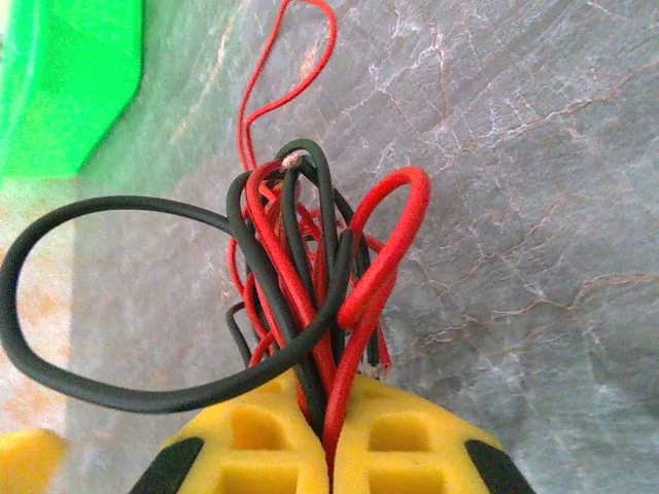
Answer this for the image: the point at (129,37) closer to the camera than the point at (307,86)? (yes/no)
No

Tell me the distance from the viewpoint to the point at (217,309). [inches] Roughly is fine. Number only.
11

How much farther from the viewer is the point at (29,336) than the point at (384,40)? [inches] Roughly is fine. Number only.
17

